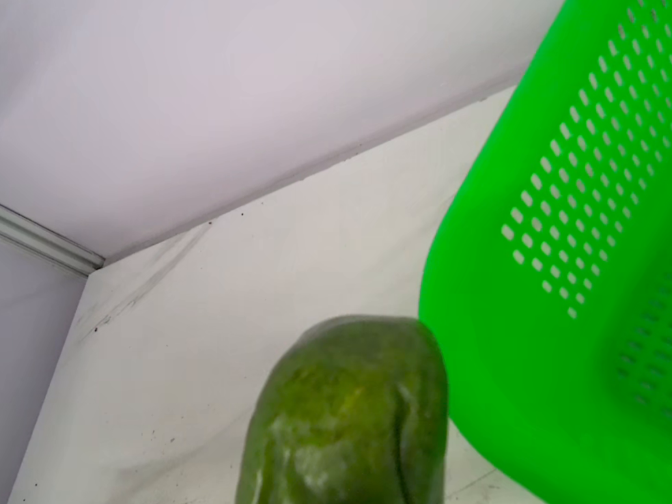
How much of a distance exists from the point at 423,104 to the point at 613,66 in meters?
0.203

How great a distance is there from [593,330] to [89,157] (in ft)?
1.687

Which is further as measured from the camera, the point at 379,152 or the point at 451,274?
the point at 379,152

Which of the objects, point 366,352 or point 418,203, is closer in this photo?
point 366,352

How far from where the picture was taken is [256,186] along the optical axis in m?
0.510

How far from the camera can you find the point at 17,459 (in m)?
0.594

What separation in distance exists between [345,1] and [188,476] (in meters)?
0.352

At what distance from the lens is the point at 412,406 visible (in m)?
0.081

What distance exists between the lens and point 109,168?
1.728 ft

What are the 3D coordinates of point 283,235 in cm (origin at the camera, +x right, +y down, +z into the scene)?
(-4.8, -1.3, 41.9)

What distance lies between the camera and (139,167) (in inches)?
20.36

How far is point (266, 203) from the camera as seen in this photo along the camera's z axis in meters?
0.460

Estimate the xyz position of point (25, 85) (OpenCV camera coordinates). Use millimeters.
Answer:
(-290, -144, 440)

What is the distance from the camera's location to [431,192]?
32.9 centimetres

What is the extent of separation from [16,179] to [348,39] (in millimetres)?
475

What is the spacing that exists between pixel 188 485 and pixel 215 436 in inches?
1.66

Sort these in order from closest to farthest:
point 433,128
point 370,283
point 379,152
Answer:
point 370,283
point 433,128
point 379,152

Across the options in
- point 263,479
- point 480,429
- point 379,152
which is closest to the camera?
point 263,479

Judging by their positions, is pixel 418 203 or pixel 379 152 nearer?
pixel 418 203

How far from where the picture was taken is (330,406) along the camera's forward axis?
79mm

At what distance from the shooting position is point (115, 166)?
0.522 m

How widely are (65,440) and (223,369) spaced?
280 mm

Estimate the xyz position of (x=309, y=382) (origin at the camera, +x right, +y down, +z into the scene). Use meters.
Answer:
(-0.005, 0.022, 0.082)
